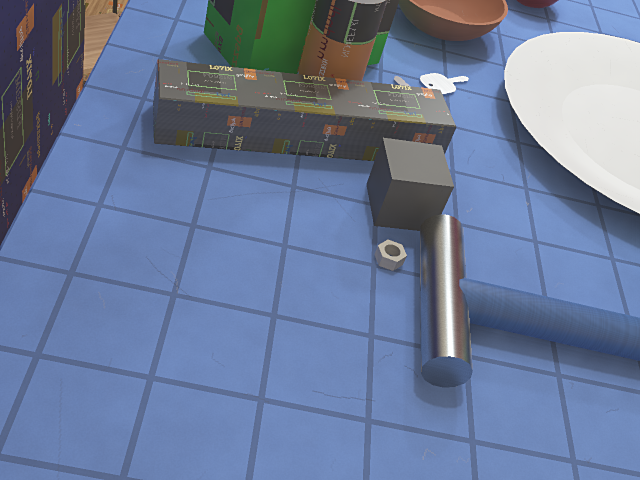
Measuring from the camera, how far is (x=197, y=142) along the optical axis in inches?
20.50

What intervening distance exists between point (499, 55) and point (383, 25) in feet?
0.457

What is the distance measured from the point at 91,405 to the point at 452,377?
18.3 cm

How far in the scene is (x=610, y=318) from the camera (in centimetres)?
46.2

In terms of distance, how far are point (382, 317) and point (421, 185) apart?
87 mm

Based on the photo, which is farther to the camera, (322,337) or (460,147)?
(460,147)

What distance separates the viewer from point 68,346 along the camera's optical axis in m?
0.395

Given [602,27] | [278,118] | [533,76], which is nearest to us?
[278,118]

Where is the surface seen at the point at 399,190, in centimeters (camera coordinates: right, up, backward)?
(4.8, 3.0, -49.0)

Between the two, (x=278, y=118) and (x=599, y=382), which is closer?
(x=599, y=382)

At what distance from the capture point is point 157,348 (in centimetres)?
40.6

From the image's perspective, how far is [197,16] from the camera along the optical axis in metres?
0.637

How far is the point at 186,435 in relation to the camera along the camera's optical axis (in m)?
0.376

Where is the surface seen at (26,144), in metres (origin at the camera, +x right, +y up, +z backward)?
(-0.366, 0.119, -1.003)

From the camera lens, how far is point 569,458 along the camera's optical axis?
417 millimetres

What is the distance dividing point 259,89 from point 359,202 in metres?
0.098

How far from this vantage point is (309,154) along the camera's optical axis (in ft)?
1.781
